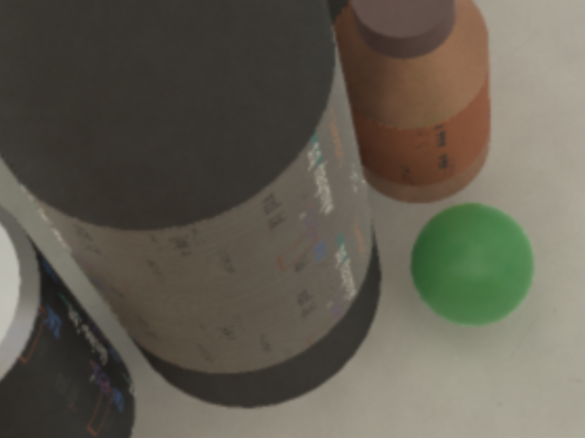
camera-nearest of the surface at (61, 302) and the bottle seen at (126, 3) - the bottle seen at (126, 3)
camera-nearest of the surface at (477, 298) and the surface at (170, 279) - the surface at (170, 279)
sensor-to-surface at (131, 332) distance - 17.9 in
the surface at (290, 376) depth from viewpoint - 18.6 in
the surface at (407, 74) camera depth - 17.5 in
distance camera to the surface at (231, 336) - 16.8 in
